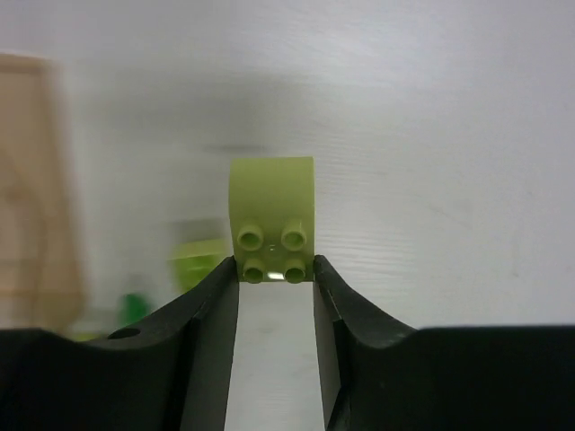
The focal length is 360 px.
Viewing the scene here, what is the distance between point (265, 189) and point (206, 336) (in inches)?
2.26

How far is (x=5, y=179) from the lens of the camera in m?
0.205

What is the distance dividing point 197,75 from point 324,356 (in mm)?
156

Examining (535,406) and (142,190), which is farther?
(142,190)

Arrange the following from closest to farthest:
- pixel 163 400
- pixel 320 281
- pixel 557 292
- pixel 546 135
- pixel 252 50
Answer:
pixel 163 400 < pixel 320 281 < pixel 252 50 < pixel 546 135 < pixel 557 292

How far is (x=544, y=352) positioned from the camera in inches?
1.27

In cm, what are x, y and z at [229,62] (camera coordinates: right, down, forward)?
(-3.1, -8.2, 18.6)

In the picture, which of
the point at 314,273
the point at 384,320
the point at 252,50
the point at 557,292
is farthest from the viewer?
the point at 557,292

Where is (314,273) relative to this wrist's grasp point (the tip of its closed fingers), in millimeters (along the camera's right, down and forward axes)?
(15, 2, -12)

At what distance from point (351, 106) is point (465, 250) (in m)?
0.122

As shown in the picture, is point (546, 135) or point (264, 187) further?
point (546, 135)

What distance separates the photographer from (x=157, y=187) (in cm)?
21.0

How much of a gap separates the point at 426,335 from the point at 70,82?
0.217 m

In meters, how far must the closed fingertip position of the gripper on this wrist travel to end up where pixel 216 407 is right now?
0.062

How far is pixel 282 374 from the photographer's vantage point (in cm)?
26.9

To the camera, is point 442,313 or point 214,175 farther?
point 442,313

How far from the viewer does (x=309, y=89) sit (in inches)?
7.55

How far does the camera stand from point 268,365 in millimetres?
265

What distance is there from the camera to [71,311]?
24.1cm

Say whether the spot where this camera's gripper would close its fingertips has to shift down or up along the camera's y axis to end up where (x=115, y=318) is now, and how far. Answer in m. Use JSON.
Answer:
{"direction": "down", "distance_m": 0.050}

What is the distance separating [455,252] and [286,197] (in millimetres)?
156

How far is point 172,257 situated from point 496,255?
20.8 cm

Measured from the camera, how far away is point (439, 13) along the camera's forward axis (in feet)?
0.590

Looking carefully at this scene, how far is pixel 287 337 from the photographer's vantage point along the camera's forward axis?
0.255m

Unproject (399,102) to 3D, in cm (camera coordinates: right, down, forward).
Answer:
(6.1, -6.4, 19.6)

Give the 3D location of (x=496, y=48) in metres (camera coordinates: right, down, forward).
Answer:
(0.110, -0.090, 0.187)

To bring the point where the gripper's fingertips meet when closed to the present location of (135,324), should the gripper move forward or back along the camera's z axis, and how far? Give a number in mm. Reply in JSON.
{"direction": "back", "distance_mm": 68}
